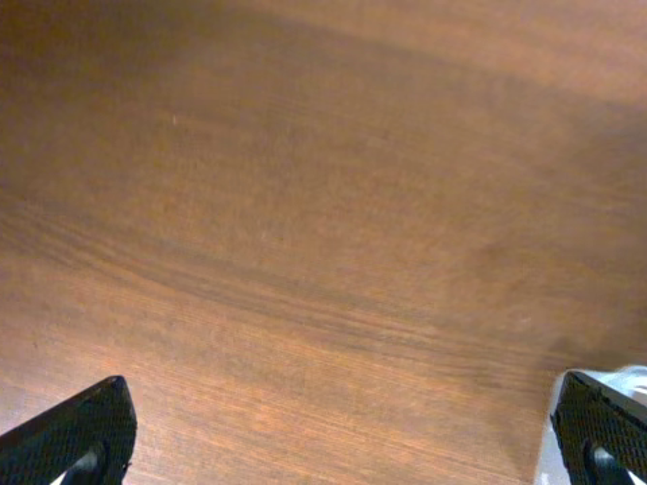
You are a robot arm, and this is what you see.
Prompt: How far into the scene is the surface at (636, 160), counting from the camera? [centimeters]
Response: Depth: 37.1 centimeters.

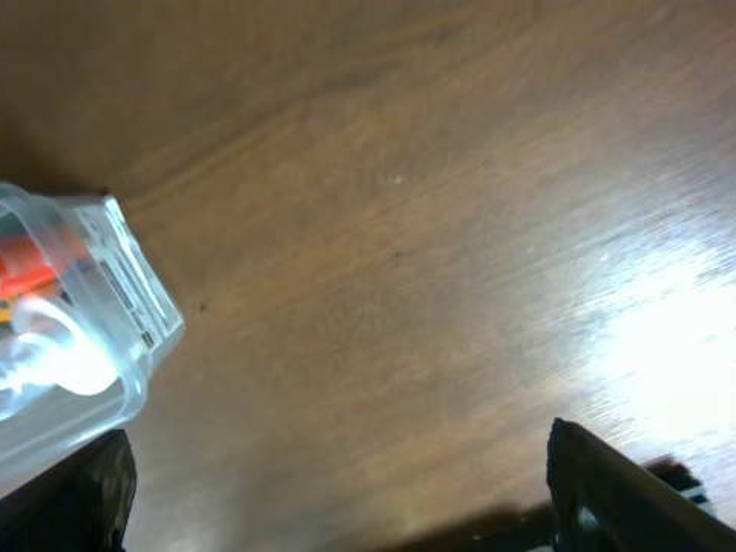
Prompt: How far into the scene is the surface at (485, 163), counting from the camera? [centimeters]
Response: Depth: 30.5 centimeters.

